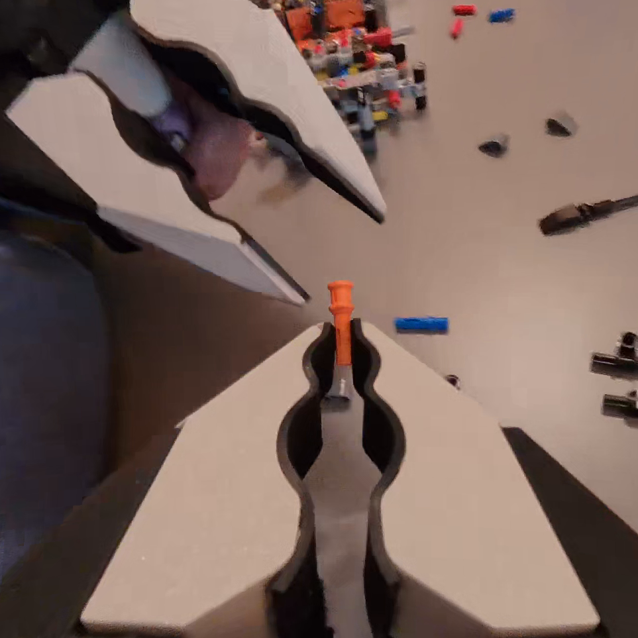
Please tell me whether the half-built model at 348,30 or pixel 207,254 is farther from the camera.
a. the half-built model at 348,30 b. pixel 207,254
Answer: a.
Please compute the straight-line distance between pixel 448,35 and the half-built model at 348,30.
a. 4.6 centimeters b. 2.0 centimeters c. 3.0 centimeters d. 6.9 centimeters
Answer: d.
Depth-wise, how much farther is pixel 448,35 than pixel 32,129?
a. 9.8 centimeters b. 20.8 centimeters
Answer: b.
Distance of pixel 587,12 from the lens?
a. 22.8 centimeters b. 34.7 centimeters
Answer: b.
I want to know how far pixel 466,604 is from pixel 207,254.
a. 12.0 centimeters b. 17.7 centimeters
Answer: a.
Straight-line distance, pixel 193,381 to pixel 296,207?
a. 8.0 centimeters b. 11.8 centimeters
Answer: b.
